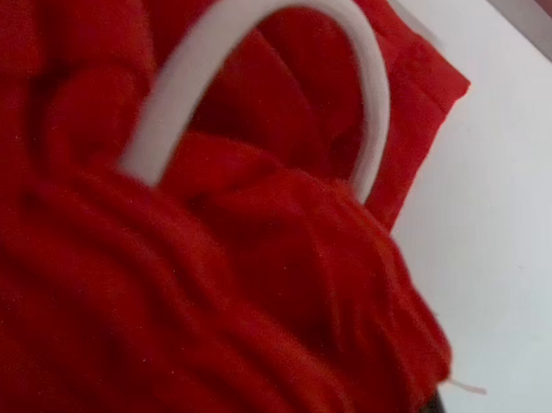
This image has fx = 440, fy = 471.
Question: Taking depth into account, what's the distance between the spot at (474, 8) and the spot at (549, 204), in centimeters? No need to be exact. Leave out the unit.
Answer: 7

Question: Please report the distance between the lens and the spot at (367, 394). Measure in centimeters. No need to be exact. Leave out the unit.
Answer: 7

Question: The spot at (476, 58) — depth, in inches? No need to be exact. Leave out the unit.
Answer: 5

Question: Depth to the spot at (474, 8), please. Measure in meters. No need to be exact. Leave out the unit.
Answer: 0.12

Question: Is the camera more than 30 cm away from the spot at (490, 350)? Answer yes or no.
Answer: No

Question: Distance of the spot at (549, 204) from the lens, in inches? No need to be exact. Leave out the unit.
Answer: 5

